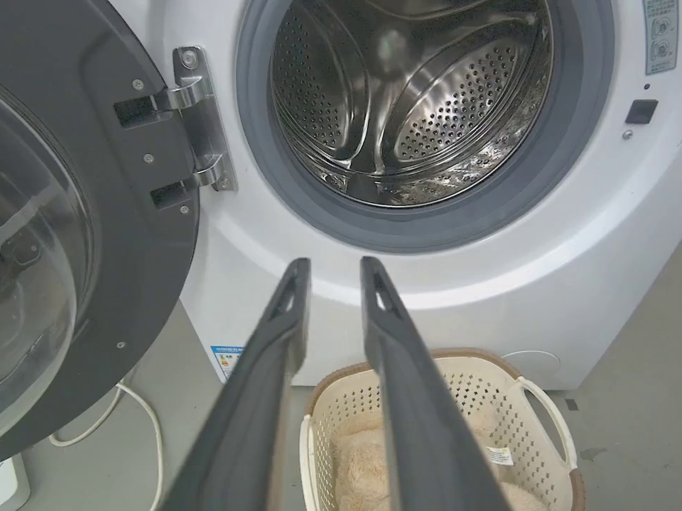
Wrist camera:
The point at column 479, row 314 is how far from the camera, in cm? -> 47.2 cm
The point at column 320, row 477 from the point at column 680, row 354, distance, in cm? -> 75.6 cm
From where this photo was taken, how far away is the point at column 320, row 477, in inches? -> 16.4 in
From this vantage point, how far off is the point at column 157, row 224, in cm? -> 32.9 cm
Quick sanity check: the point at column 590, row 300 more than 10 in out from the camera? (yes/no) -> yes
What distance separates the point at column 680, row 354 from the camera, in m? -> 0.655 m
